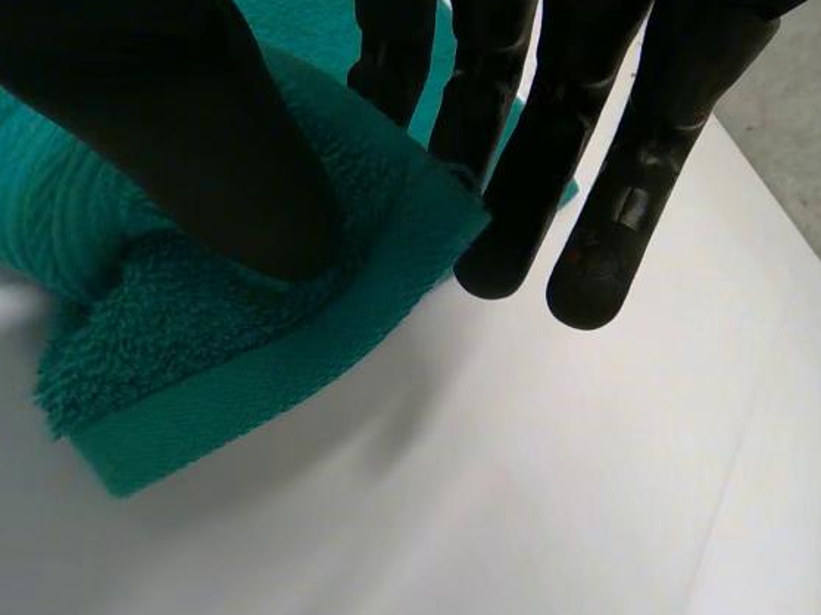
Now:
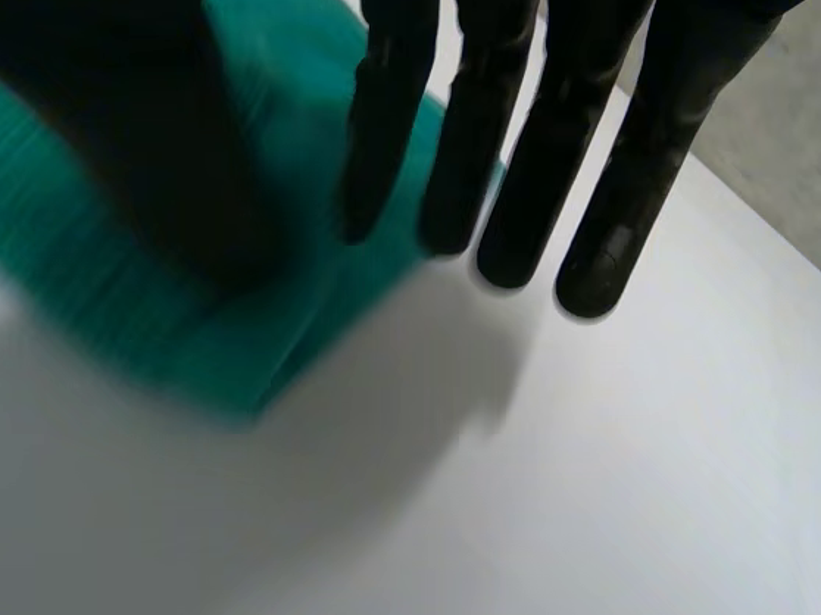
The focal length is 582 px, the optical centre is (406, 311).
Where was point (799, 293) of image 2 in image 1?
[814, 319]
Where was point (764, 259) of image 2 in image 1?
[790, 284]
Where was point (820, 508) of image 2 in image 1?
[753, 489]
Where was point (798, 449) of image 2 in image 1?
[752, 445]
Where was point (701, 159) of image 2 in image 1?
[763, 178]
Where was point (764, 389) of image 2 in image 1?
[741, 395]
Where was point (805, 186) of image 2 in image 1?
out of view
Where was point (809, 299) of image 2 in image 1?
out of view
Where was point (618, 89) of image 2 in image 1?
hidden
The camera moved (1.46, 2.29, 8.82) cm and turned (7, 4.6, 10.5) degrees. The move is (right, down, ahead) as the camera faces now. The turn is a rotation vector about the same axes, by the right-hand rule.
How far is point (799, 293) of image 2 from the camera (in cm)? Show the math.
In image 1: (814, 319)
Lens distortion: small
Without the rotation = (814, 319) rotated by (-7, -4.6, -10.5) degrees = (750, 321)
Disparity in x = 750 − 799 = -49 px
Pixels from centre = 750 − 406 = 344 px
Depth = (focal length × move right − pixels from centre × move ahead) ÷ disparity = (582 × 1.46 − 344 × 8.82) ÷ (-49) = (849.72 − 3034.08) ÷ (-49) = -2184.36 ÷ (-49) = 44.6 cm
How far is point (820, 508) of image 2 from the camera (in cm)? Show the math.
In image 1: (753, 489)
Lens distortion: small
Without the rotation = (753, 489) rotated by (-7, -4.6, -10.5) degrees = (737, 496)
Disparity in x = 737 − 820 = -83 px
Pixels from centre = 737 − 406 = 331 px
Depth = (focal length × move right − pixels from centre × move ahead) ÷ disparity = (582 × 1.46 − 331 × 8.82) ÷ (-83) = (849.72 − 2919.42) ÷ (-83) = -2069.7 ÷ (-83) = 24.9 cm
